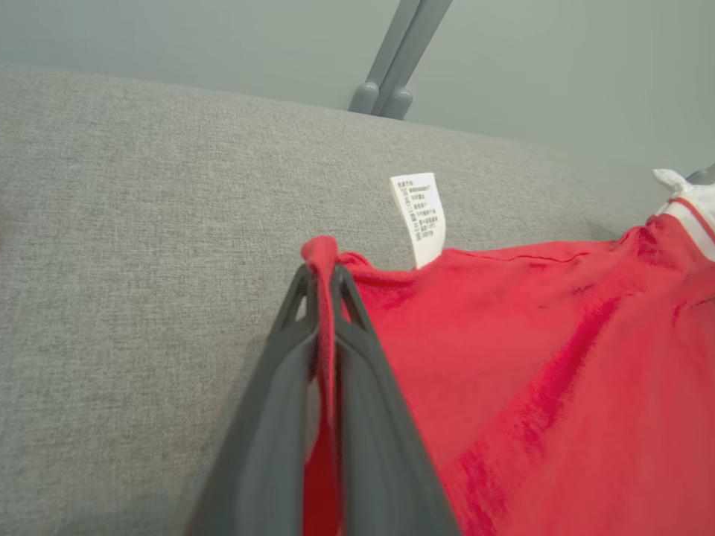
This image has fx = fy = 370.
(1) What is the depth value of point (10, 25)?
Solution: 0.352 m
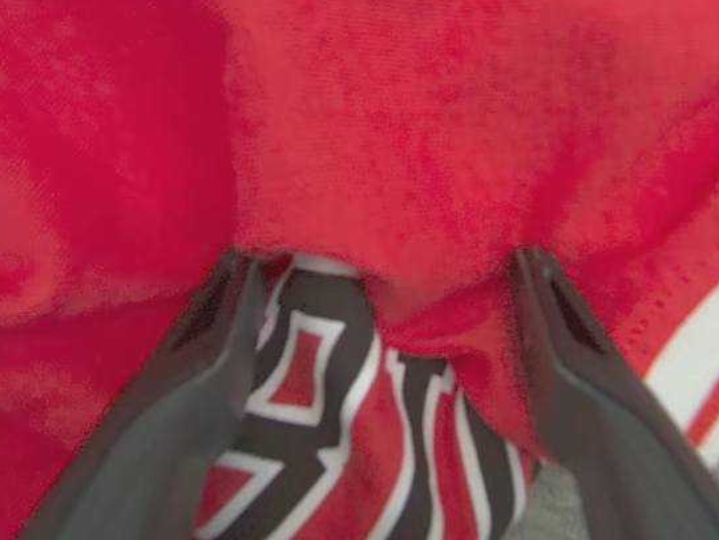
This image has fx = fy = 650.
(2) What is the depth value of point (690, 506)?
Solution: 0.070 m
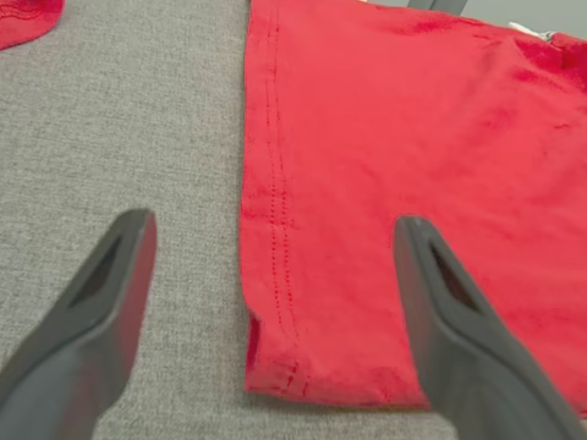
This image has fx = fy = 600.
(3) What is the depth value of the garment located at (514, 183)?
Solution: 0.277 m
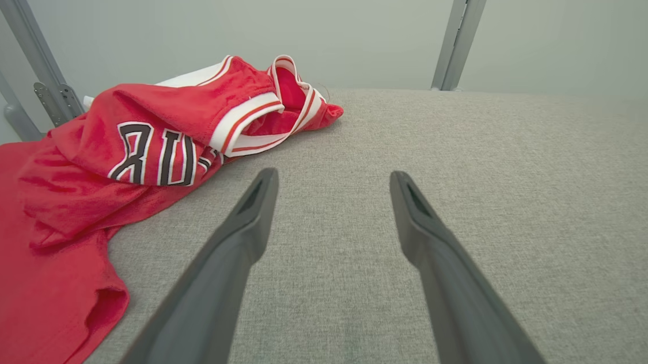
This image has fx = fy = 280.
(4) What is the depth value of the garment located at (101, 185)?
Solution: 0.198 m
